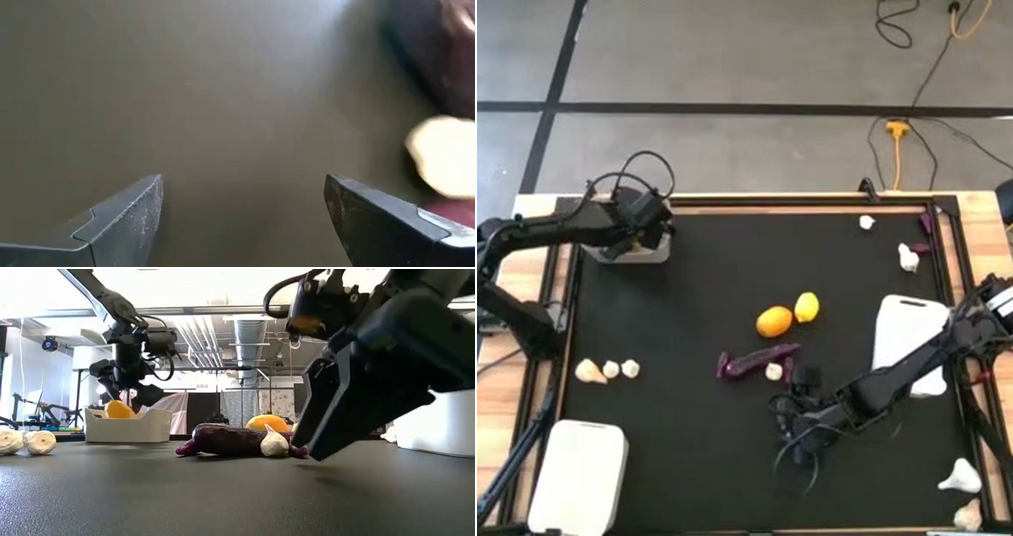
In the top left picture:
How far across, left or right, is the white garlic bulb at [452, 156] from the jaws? 8.3 centimeters to the right to line up with the white garlic bulb at [452, 156].
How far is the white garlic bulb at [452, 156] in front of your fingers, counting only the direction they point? 0.7 centimeters or so.
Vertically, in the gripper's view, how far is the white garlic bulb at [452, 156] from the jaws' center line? Just 1.2 centimeters up.
